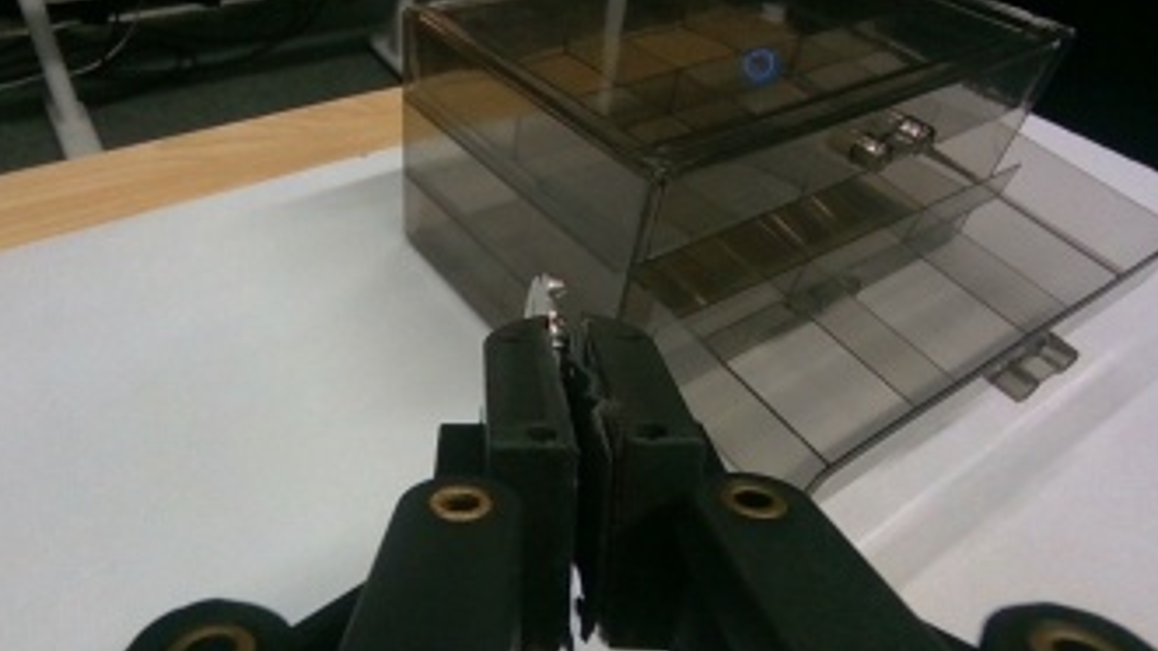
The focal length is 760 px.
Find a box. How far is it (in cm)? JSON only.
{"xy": [715, 131], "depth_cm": 21.9}
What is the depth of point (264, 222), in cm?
34.5
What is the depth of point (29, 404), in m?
0.265
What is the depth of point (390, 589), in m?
0.062
